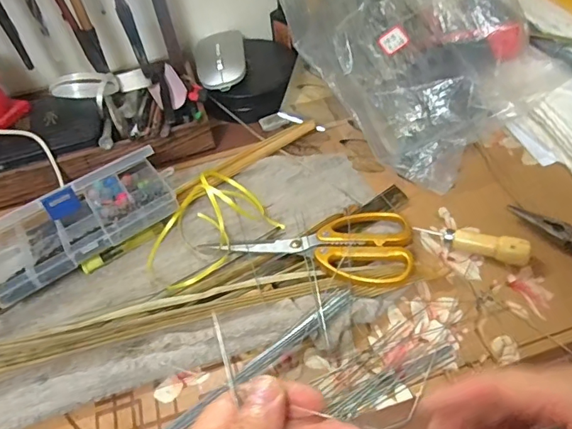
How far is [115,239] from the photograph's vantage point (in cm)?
42.2

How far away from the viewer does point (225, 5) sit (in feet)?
1.87

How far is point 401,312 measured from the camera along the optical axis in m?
0.38

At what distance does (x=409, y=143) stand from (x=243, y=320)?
0.836ft

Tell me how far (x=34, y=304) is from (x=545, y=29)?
57.6cm

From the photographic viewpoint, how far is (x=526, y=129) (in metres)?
0.49

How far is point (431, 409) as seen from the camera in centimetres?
26.6

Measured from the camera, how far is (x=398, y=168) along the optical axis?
47.5 centimetres

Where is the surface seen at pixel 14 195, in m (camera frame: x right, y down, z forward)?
(-0.273, -0.019, 0.480)

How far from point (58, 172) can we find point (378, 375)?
35.8cm

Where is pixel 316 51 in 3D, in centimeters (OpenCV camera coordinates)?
(3.2, -17.2, 50.2)

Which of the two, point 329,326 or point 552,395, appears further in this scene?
point 329,326

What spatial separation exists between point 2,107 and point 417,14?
17.57 inches

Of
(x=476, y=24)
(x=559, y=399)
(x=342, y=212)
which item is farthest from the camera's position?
(x=476, y=24)

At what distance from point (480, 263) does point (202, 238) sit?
24.7cm

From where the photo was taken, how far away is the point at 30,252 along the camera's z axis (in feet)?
1.43

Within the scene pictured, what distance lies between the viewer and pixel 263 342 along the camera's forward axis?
372 millimetres

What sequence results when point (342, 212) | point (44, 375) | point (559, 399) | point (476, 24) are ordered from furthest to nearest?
1. point (476, 24)
2. point (342, 212)
3. point (44, 375)
4. point (559, 399)

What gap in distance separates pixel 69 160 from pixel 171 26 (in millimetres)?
189

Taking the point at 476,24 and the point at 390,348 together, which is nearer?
the point at 390,348

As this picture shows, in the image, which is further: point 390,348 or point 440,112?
point 440,112

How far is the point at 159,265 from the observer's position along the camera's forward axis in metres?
0.43

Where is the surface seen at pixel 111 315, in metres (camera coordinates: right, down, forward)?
(-0.141, 0.082, 0.387)
